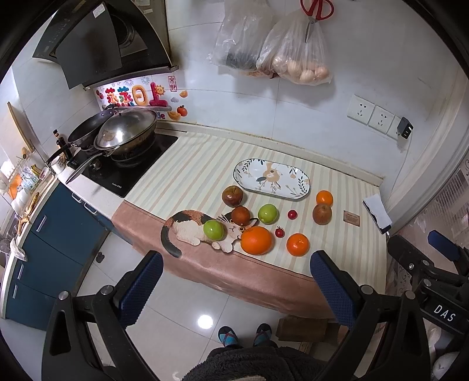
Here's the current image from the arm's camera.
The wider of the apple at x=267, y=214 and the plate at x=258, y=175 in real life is the plate.
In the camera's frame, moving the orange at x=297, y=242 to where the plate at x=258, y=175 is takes 0.08 m to the left, 0.20 m up and 0.20 m forward.
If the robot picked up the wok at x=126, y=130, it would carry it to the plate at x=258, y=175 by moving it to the right in the frame.
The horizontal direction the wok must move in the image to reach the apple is right.
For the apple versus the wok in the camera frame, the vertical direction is down.
